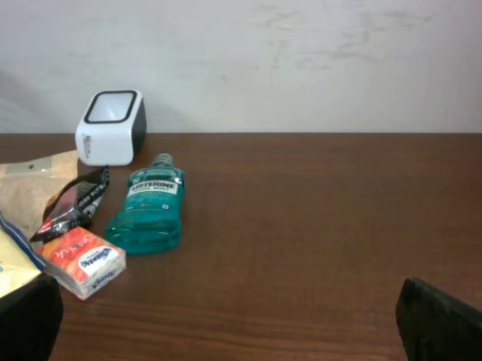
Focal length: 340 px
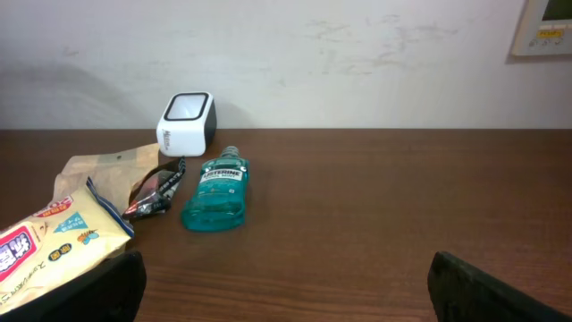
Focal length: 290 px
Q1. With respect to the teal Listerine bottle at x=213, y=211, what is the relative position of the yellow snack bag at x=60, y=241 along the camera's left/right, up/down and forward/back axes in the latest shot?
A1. 13.5 centimetres left, 1.9 centimetres down and 6.8 centimetres back.

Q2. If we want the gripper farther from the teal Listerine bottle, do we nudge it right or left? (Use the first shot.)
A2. Right.

